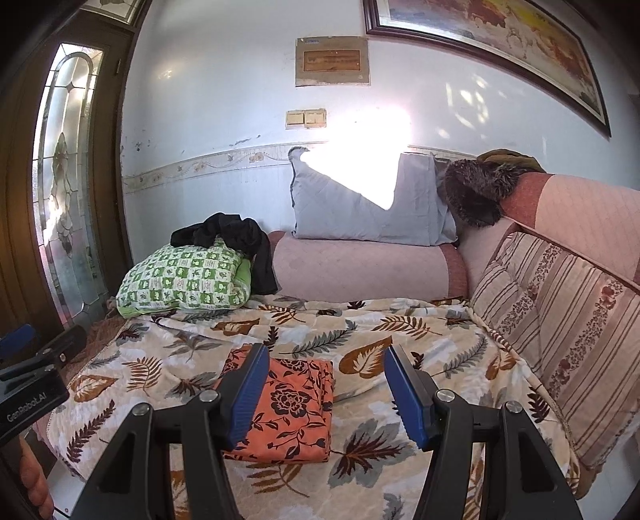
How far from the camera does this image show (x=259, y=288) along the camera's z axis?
83.0cm

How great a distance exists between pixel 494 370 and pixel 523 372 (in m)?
0.086

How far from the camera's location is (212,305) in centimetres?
71.8

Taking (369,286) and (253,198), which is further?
(253,198)

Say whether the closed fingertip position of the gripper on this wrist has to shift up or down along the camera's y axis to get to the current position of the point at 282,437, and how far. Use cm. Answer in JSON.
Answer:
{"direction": "down", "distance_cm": 21.0}

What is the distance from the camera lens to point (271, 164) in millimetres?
975

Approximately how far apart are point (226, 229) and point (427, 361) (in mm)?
792

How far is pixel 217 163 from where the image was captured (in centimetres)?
98.0

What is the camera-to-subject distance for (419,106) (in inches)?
32.24

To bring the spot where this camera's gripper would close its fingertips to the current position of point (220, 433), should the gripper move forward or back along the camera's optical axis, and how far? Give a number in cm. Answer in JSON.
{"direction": "back", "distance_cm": 6.6}

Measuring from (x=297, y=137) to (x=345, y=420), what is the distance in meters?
1.037

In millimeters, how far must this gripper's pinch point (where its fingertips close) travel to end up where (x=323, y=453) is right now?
288

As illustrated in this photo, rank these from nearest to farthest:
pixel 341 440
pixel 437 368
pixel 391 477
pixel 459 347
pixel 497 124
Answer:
pixel 391 477
pixel 341 440
pixel 437 368
pixel 459 347
pixel 497 124

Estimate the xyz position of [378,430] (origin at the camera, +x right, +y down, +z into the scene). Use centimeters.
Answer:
(10.3, 28.3, 39.9)

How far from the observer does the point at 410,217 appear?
0.880m

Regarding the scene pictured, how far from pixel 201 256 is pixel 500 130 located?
143.6 centimetres

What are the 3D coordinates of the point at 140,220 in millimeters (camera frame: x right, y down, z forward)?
(-1072, -360, 1107)

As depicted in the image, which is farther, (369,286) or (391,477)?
(369,286)

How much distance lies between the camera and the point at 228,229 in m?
0.845

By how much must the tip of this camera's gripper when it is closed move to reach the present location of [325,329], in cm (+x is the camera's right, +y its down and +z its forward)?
(0.2, 9.8, 56.5)

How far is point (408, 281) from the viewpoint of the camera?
817 millimetres

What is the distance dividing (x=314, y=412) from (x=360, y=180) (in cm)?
79.4

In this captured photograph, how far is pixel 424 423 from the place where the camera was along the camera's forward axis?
6.9 centimetres

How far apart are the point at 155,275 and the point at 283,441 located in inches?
26.32

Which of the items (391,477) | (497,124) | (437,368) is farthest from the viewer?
(497,124)

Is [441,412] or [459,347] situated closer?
[441,412]

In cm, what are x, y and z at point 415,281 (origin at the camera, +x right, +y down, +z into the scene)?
(31.5, 0.0, 81.5)
